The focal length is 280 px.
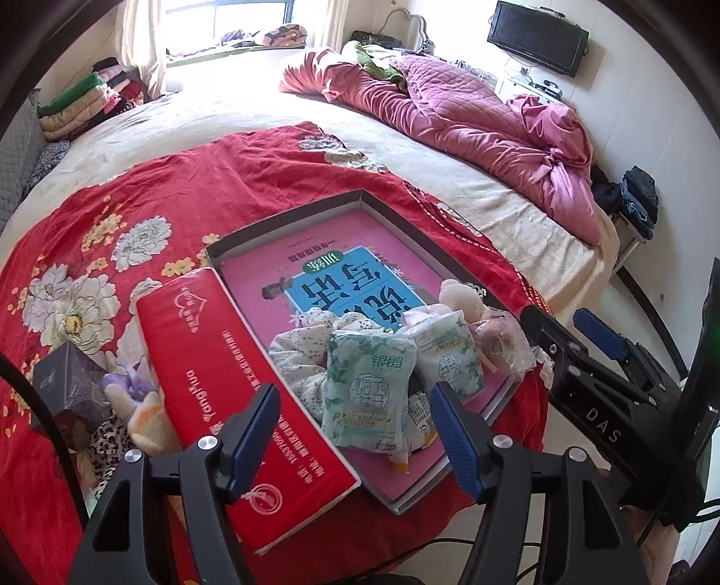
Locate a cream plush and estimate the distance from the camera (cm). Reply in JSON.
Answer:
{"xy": [457, 295], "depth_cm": 25.8}

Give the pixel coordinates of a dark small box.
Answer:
[68,378]

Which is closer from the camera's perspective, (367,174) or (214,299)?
(214,299)

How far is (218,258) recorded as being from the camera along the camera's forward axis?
0.878ft

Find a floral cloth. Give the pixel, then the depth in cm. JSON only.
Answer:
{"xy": [302, 356], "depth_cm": 21.3}

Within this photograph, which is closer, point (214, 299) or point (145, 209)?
point (214, 299)

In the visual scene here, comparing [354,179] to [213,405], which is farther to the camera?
[354,179]

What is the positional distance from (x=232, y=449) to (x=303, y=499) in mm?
64

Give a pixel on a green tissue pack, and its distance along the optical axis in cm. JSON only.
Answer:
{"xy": [367, 387], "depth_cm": 16.2}

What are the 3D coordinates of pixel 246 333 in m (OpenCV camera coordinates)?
(-0.068, 0.011, 0.161)

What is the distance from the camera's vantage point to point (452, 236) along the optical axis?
1.210ft

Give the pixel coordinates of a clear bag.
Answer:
(504,342)

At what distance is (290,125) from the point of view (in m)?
0.523

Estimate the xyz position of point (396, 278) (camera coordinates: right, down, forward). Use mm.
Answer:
(43, -41, 307)

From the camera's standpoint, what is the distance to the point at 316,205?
32.4 cm

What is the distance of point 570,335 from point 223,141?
25.84 inches

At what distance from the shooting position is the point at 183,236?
1.001ft

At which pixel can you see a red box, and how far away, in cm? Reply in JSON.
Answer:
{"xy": [239, 383], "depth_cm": 13.9}

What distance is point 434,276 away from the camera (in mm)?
319

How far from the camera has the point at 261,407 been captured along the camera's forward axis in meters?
0.095

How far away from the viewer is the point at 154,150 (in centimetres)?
46.5

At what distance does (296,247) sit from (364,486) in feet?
0.836

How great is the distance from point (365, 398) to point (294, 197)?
32.1 centimetres
